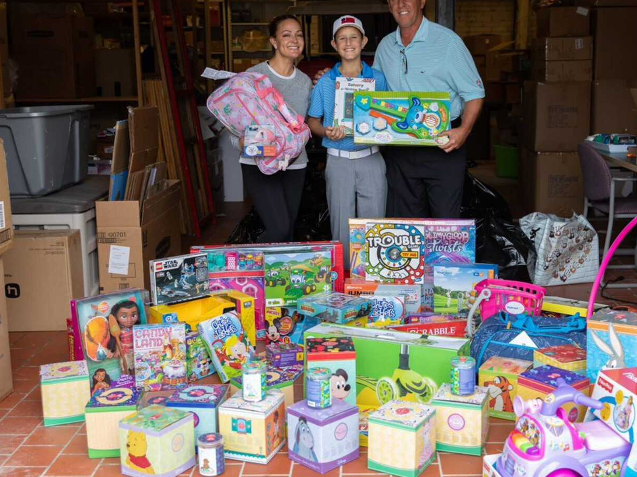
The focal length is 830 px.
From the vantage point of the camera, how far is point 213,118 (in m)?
8.17

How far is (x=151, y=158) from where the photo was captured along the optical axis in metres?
5.17

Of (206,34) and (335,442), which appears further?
(206,34)

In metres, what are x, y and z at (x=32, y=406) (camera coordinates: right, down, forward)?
(-1.23, 0.73, 3.62)

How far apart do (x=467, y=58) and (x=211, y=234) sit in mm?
3258

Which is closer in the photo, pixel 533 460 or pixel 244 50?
pixel 533 460

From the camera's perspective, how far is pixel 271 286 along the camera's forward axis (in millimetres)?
4227

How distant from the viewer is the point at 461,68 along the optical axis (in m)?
4.40

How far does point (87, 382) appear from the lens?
3420mm

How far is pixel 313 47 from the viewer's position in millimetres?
12539

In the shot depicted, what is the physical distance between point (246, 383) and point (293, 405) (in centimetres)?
19

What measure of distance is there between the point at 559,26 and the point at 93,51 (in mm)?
3964

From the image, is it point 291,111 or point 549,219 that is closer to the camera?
point 291,111

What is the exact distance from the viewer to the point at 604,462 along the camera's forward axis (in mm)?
2560

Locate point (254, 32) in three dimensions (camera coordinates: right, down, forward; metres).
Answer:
(-0.97, -3.15, 12.68)

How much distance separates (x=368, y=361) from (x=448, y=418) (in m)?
0.45

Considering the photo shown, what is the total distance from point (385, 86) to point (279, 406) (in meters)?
2.11

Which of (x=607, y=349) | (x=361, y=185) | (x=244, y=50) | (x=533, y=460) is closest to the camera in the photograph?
(x=533, y=460)

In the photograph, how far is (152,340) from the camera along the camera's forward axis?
11.5 feet

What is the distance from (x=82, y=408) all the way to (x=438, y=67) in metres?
2.48

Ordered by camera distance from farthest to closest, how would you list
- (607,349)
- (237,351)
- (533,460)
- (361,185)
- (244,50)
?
(244,50) > (361,185) > (237,351) > (607,349) > (533,460)

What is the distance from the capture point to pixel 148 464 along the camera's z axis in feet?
9.43

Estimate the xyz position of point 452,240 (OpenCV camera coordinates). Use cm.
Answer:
(72, 1, 440)
